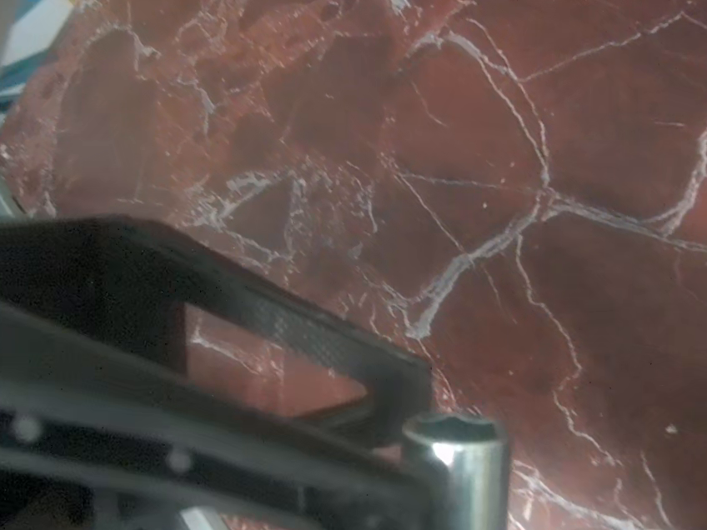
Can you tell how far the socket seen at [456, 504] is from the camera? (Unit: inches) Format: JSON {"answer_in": 2.9}
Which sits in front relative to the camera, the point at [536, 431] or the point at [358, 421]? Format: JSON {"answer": "point at [358, 421]"}
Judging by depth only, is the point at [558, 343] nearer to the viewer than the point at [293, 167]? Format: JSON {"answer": true}
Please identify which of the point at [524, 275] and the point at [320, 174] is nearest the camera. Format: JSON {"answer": "point at [524, 275]"}
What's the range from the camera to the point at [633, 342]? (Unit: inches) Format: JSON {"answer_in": 7.6}
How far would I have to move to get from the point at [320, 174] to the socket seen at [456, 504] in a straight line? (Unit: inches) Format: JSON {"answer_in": 9.4}
